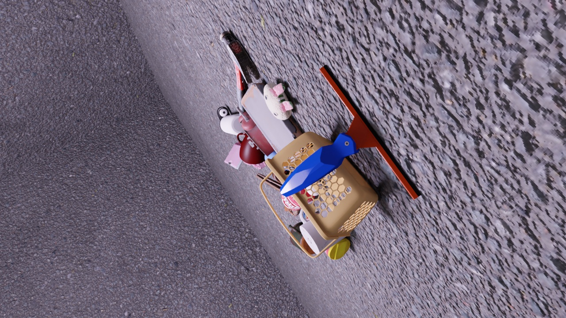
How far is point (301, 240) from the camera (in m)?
1.228
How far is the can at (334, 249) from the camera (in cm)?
107.4
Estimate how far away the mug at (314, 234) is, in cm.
99.6
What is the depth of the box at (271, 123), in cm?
98.0
